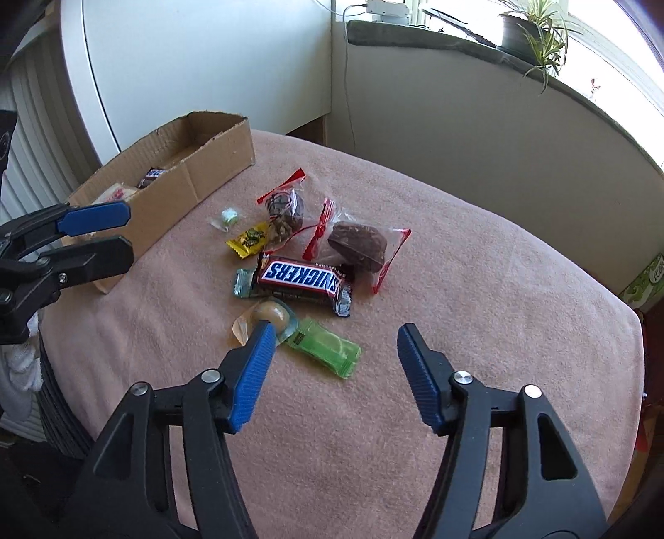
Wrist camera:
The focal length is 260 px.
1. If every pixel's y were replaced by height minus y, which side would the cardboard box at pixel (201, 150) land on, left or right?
left
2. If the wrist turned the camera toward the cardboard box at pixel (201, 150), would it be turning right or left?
left
